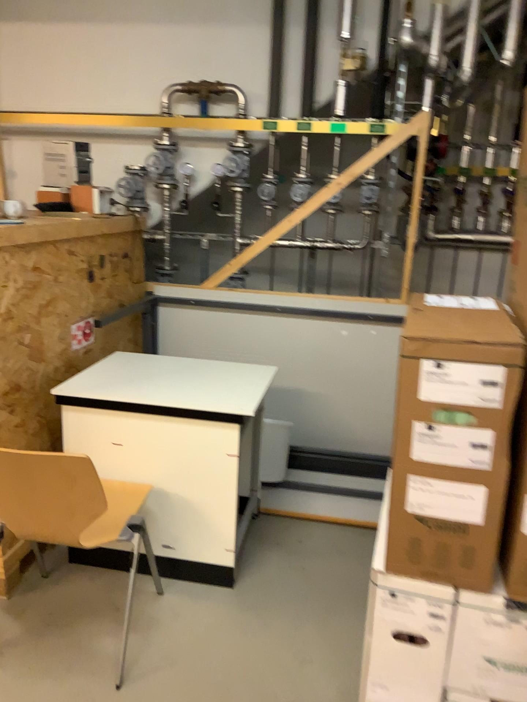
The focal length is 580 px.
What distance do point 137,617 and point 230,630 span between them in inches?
13.7

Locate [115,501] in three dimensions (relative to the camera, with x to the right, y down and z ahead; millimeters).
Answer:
(-522, 563, 2074)

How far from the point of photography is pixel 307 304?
3.22 metres

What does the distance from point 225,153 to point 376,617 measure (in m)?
3.07

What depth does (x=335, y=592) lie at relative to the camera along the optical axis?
233 centimetres

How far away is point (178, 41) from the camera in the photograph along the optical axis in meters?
3.73

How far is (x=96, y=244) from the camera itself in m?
2.69

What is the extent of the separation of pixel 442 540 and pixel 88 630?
1.35 metres

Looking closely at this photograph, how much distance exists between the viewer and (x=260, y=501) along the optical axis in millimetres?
2910

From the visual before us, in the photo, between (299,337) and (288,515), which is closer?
(288,515)

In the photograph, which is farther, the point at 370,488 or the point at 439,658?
the point at 370,488

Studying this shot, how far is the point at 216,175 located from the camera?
12.1ft

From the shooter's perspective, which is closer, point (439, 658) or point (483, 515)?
point (483, 515)

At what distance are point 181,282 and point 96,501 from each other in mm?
2115

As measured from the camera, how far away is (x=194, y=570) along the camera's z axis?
7.53 ft

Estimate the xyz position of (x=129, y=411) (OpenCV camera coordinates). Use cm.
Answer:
(-51, 26, 224)

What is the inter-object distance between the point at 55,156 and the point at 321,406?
249 centimetres

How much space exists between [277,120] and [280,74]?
0.29m

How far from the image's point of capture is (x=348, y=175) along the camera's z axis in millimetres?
3053

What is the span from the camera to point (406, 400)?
1.36m

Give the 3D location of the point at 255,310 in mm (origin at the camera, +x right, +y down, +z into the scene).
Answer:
(-40, -188, 3281)

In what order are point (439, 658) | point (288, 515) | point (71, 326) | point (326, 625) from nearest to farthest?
point (439, 658) → point (326, 625) → point (71, 326) → point (288, 515)

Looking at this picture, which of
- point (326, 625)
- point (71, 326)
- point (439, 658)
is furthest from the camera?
point (71, 326)
